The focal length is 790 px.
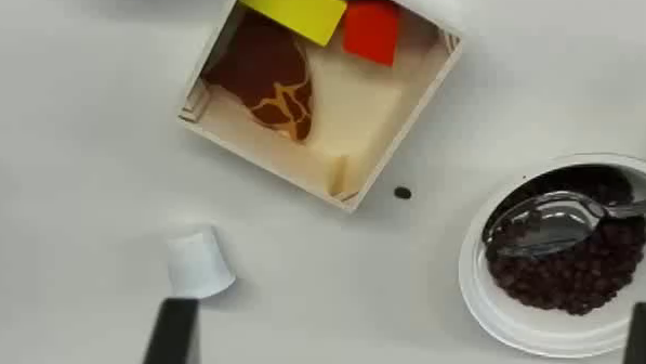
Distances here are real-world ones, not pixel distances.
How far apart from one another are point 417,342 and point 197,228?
0.644 feet

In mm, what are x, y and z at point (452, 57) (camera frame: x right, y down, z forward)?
(75, -72, 480)

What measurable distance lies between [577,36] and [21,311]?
460 millimetres

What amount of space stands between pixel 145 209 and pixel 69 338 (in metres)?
0.14

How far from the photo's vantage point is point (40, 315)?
0.62 meters

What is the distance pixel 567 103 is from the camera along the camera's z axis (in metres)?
0.54

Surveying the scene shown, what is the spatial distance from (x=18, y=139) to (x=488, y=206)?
0.33 meters

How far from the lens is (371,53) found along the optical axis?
49.0cm

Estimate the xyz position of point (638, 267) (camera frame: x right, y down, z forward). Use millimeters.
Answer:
(223, 61, 581)

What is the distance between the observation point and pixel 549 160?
0.56 meters

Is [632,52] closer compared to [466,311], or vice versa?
[632,52]

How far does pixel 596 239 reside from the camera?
0.57 meters

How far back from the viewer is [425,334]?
2.049ft

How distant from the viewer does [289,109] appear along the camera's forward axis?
1.761ft

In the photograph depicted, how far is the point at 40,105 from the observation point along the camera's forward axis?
548 millimetres

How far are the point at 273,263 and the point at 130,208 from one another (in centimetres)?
11.5

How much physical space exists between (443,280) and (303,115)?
17.0 cm

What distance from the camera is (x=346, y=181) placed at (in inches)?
21.33

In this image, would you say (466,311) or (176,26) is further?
(466,311)

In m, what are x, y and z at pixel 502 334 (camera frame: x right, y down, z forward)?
(0.127, 0.109, 0.570)
